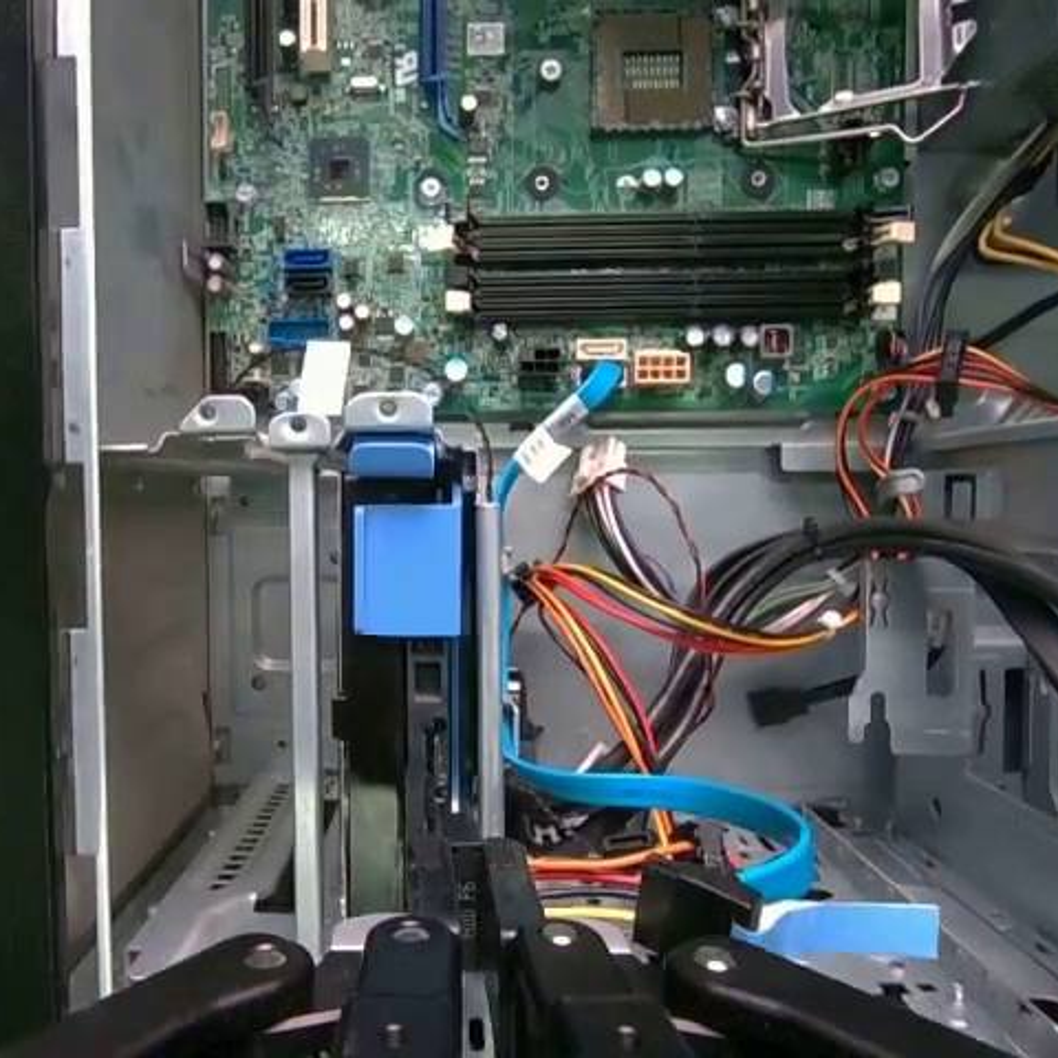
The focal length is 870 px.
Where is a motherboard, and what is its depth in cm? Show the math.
Location: (503, 197)
Edges: (208, 209), (902, 209)
Span in pixels = 902 - 208 = 694 px
Actual span ≈ 23.9 cm
Depth = focal length · actual span / span in pixels = 870 · 23.9 / 694 = 30.0 cm
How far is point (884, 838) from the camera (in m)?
0.309
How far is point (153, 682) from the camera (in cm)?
26.7
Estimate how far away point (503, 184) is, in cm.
30.9
